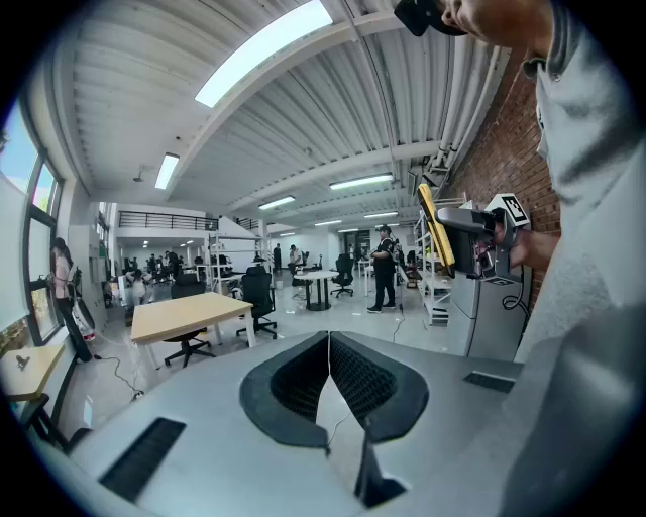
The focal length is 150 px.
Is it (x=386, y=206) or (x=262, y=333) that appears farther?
(x=386, y=206)

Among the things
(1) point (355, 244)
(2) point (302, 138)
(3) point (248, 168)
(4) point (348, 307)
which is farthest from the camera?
(1) point (355, 244)

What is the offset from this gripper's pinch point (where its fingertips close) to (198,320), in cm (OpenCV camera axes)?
(-98.4, 41.5, 80.1)

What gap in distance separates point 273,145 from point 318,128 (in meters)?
0.792

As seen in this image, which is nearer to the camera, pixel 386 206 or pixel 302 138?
pixel 302 138

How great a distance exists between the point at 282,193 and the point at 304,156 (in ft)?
5.990

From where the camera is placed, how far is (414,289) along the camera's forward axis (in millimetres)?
4299

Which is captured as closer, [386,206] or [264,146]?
[264,146]

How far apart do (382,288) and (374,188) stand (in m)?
2.774

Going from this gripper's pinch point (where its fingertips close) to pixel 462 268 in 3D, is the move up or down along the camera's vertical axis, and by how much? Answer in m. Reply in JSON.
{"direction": "up", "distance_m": 0.037}

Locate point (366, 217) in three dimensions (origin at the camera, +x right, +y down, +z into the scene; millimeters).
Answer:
(1494, -1568, 5611)

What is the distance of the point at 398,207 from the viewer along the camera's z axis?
4.942 meters

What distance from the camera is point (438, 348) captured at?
59.62 inches

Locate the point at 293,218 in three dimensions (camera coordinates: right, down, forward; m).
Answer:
(-1.332, -1.569, 5.777)

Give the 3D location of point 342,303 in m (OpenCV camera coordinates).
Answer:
(0.370, 1.088, 3.638)

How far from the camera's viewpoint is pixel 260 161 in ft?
7.924

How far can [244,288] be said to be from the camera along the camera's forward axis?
246.5 cm

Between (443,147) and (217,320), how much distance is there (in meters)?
3.205

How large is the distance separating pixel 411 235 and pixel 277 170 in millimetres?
5153

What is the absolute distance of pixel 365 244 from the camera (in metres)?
5.906

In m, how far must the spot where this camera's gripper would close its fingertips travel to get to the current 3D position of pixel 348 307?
3.427

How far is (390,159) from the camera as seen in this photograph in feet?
7.307

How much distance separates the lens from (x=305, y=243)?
634.7cm

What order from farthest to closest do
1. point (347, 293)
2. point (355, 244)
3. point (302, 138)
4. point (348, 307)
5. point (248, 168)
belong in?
point (355, 244) > point (347, 293) > point (348, 307) > point (248, 168) > point (302, 138)

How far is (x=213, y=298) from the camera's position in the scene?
153.2 cm

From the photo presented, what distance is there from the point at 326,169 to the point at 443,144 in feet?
6.664

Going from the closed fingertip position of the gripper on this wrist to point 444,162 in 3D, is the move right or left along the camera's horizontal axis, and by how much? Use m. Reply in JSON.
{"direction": "right", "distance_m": 1.922}
